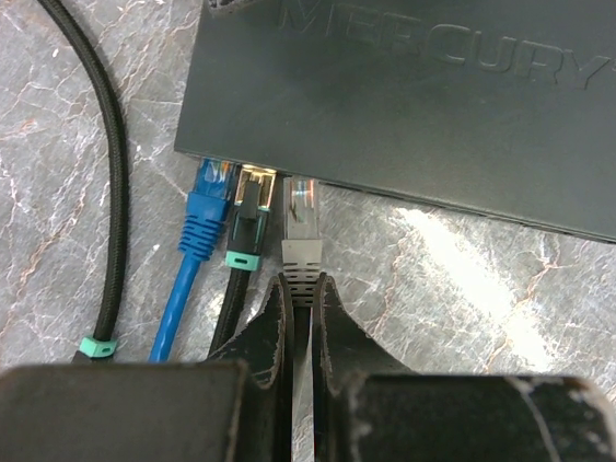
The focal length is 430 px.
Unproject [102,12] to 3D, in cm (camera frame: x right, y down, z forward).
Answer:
(-7.7, -8.2, 16.1)

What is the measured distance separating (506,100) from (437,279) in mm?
66

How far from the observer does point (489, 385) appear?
0.033 metres

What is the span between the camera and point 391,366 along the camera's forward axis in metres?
0.081

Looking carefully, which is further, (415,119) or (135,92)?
(135,92)

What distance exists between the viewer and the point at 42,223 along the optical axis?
163 mm

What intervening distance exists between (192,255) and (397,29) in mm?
100

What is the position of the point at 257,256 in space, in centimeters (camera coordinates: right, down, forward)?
(-1.7, 0.9, 14.5)

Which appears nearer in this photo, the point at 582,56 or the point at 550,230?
the point at 582,56

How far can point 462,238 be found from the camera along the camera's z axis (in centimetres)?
15.9

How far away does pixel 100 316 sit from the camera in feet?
0.512

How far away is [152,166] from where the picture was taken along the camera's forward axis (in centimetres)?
16.1

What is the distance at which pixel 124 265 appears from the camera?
0.159 m

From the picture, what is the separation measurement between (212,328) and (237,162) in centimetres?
6.5

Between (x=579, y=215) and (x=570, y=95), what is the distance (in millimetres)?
38

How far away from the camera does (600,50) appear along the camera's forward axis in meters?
0.133

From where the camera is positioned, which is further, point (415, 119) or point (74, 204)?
point (74, 204)

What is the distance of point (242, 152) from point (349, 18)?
54 millimetres

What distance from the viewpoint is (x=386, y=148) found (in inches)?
5.29

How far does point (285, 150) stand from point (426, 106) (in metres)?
0.046

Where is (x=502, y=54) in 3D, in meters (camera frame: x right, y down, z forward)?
(0.061, -0.056, 0.134)
